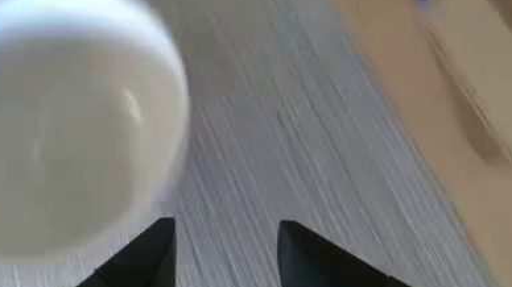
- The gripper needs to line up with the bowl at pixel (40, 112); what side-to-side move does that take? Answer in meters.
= 0.115 left
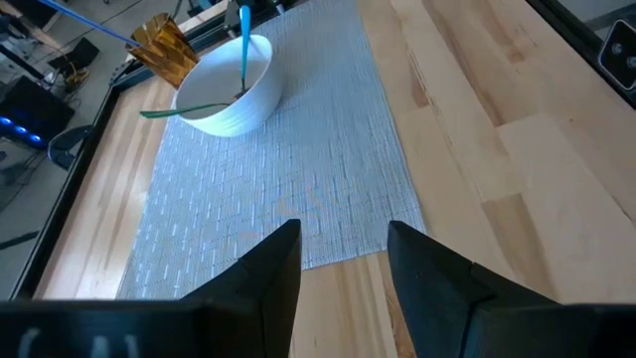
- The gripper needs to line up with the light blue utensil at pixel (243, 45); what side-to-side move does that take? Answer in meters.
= 0.119 left
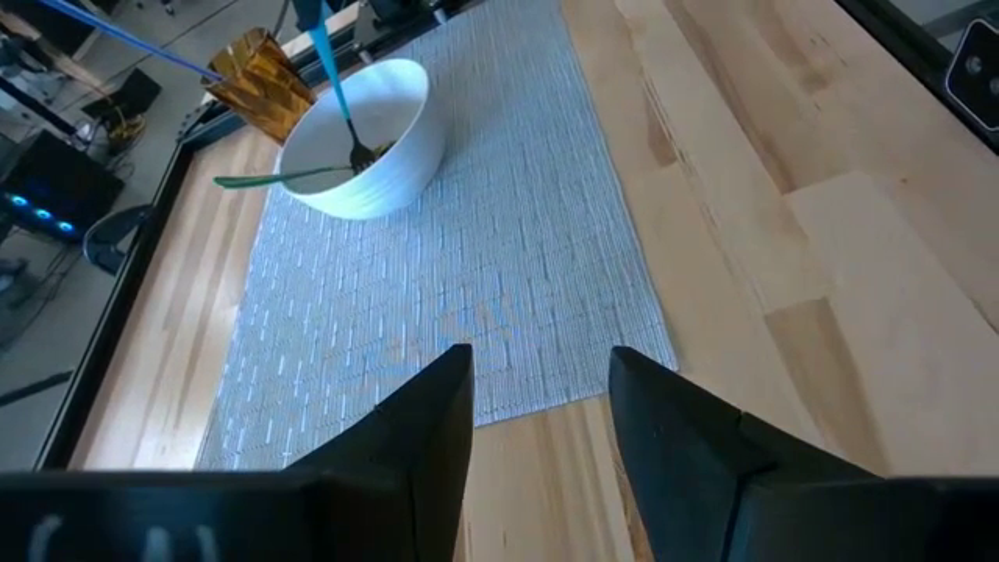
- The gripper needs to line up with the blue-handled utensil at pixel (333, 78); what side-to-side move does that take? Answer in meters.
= 0.157 left
